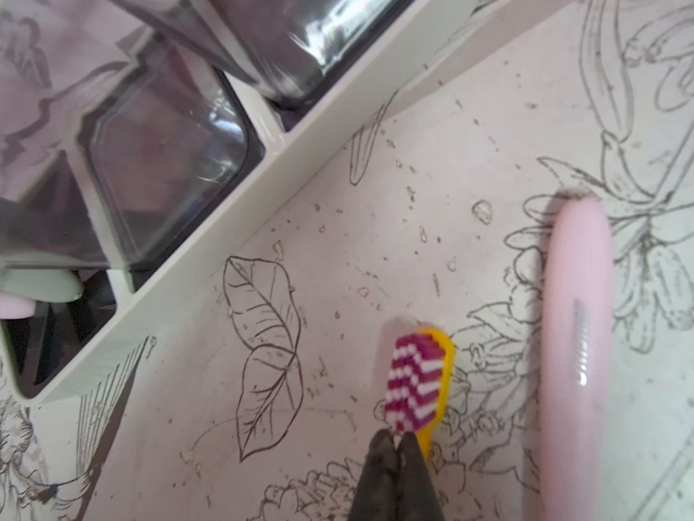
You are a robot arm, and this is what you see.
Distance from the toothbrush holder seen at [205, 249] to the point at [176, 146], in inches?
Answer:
1.3in
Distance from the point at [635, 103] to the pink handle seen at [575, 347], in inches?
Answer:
2.4in
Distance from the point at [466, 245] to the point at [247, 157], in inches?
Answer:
2.8in
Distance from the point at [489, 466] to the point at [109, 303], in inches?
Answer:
5.5in
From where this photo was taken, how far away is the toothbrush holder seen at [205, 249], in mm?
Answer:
135mm
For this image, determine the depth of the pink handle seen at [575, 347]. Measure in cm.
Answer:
8.5cm
